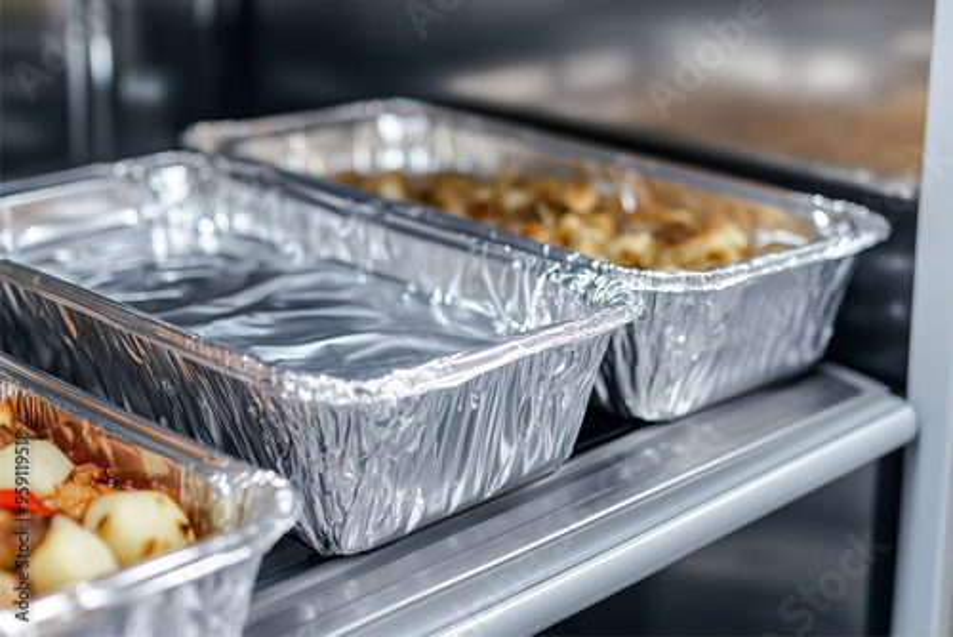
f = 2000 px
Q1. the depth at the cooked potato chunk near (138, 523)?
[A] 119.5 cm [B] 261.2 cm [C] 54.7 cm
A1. C

